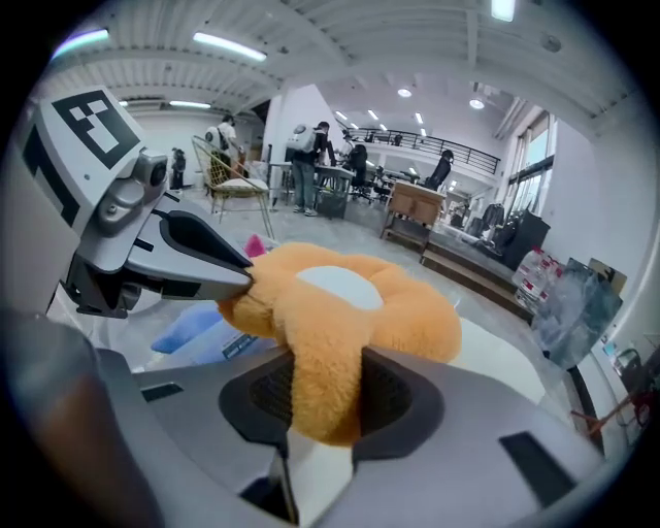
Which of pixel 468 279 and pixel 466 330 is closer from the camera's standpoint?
pixel 466 330

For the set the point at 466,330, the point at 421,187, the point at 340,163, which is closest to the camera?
the point at 466,330

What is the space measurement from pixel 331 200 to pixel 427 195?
145.2cm

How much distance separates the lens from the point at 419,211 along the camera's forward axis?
63.99 inches

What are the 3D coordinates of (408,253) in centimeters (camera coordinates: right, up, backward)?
(88.4, 12.9, -175.7)

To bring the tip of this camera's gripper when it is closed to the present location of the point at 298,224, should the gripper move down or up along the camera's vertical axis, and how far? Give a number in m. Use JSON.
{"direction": "up", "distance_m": 0.531}

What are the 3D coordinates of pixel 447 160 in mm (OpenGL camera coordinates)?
(1513, 1400, -1599)

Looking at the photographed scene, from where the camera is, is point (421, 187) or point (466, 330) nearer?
point (466, 330)

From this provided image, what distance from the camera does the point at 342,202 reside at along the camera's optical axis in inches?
97.00

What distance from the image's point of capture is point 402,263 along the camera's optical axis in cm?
143.4

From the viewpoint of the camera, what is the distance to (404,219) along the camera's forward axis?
2069 mm

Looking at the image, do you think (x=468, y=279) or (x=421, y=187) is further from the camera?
(x=421, y=187)

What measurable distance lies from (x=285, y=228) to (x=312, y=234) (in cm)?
31.3

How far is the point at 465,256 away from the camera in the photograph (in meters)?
1.556

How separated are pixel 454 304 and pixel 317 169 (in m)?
2.427

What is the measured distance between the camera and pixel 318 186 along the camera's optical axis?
95.43 inches

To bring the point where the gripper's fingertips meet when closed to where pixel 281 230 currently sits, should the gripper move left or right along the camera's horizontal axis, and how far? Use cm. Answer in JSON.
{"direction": "left", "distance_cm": 54.5}

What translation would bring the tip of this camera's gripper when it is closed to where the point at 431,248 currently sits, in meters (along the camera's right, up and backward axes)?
(1.161, 0.244, -1.576)

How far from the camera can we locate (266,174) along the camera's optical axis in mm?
2953

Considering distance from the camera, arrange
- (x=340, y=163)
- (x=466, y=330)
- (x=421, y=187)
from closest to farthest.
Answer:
1. (x=466, y=330)
2. (x=421, y=187)
3. (x=340, y=163)

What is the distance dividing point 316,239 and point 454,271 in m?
1.440

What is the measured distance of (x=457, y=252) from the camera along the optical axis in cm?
161.3

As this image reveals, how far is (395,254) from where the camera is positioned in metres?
1.621

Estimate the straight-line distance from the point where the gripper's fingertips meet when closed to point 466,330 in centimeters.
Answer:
45.9

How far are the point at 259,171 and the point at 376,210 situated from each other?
8.460 feet

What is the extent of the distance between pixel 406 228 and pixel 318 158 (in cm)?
169.7

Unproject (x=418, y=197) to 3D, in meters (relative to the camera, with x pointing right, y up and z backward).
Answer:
(0.951, 0.760, -1.579)
